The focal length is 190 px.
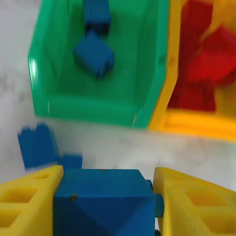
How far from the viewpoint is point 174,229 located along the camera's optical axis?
68 millimetres

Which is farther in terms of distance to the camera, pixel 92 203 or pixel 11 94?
pixel 11 94

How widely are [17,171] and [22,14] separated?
0.202 m

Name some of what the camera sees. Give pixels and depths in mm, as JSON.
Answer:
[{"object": "held blue brick", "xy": [104, 204], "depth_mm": 73}]

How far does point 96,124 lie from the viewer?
9.24 inches

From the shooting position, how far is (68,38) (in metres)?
0.247

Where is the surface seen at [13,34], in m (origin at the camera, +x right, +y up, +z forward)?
(-0.135, 0.107, 0.239)

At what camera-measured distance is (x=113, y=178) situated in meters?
0.088

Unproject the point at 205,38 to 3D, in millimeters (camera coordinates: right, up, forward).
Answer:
(108, 97, 240)

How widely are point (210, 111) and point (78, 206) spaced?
21.1 cm

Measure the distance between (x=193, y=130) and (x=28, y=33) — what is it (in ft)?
0.776

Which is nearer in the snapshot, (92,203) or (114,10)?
(92,203)

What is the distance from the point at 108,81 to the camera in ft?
0.806

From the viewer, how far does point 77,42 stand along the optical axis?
0.815 feet

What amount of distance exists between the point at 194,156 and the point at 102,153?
116mm

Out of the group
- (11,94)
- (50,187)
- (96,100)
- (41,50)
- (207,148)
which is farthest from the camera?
(207,148)

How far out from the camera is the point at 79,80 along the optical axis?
0.240 metres

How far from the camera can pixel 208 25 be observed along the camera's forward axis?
0.238 meters
